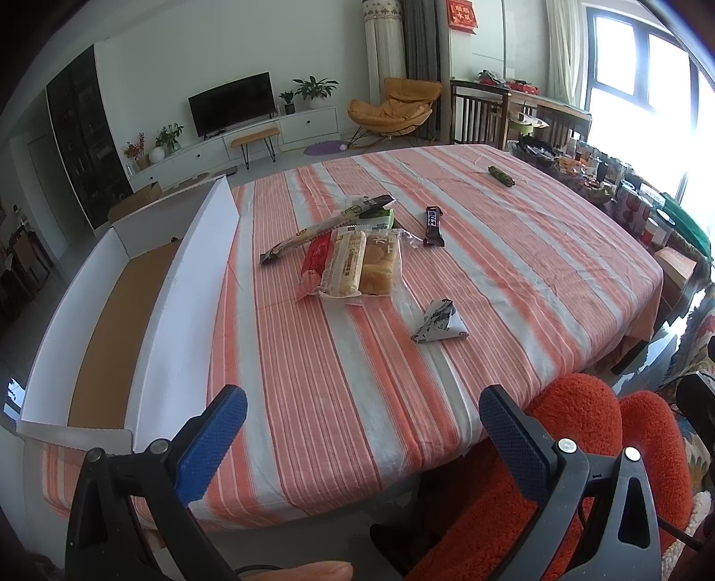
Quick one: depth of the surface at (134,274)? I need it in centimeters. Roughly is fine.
43 cm

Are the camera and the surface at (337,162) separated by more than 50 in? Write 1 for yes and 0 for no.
0

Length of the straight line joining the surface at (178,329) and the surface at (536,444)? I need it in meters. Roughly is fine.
0.29 m

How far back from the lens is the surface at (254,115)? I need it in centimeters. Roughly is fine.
218 cm

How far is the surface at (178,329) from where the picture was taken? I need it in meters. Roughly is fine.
0.23 m

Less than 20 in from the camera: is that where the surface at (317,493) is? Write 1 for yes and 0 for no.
1

